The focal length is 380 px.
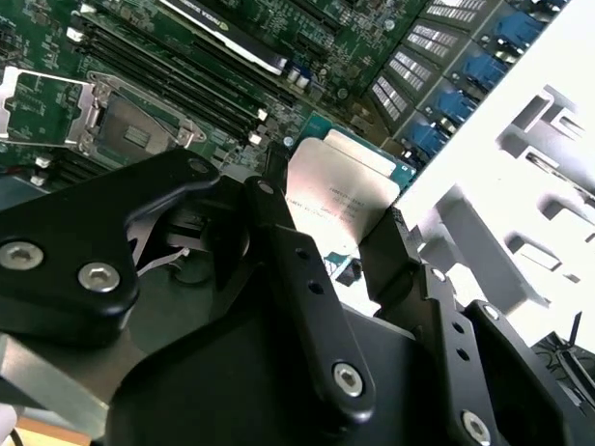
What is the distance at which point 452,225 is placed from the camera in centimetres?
36.7

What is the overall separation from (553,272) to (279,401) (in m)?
0.452

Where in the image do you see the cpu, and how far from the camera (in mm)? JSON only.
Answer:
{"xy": [339, 189], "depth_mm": 144}

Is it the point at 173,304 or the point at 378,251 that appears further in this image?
the point at 173,304

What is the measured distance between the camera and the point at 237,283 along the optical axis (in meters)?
0.097

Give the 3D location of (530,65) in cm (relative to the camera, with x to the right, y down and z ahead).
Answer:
(9.4, -6.3, 15.3)

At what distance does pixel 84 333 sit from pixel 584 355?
2151mm

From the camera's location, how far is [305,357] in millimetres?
65

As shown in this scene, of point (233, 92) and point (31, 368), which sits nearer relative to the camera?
point (31, 368)

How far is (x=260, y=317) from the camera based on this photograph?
0.077 meters

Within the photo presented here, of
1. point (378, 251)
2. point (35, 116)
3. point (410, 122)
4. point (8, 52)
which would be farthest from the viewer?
point (35, 116)

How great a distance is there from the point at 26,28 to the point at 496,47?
321mm

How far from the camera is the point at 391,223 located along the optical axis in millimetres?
145

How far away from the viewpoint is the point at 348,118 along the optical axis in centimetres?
25.6

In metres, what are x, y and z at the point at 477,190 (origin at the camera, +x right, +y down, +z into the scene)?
(0.172, -0.031, 0.365)

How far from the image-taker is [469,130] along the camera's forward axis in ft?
0.547

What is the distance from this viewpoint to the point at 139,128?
31.9cm

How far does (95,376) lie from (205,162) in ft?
0.222
